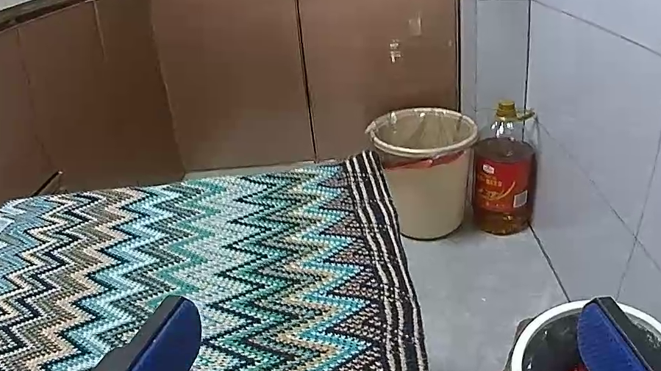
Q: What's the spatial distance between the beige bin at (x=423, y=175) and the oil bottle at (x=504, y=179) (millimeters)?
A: It comes to 215 mm.
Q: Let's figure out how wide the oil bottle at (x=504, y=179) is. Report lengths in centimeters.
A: I'd estimate 16.1 cm.
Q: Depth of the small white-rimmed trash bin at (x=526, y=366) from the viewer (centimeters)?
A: About 55.3 cm from the camera.
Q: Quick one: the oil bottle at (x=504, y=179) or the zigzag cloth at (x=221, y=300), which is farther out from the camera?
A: The oil bottle, by depth.
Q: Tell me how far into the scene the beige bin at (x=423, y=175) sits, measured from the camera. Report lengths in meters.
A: The beige bin at (x=423, y=175) sits about 1.087 m away.
